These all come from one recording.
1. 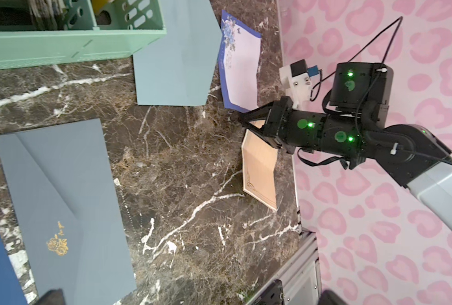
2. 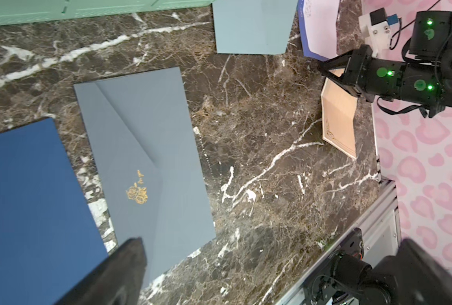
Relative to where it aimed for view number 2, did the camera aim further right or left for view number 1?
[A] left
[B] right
B
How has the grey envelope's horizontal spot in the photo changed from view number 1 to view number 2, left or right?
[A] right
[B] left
A
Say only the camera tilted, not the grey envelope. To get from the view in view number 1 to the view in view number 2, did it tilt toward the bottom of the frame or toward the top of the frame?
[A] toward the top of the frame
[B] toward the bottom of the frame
B
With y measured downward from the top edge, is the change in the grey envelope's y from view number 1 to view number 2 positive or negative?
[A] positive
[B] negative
B
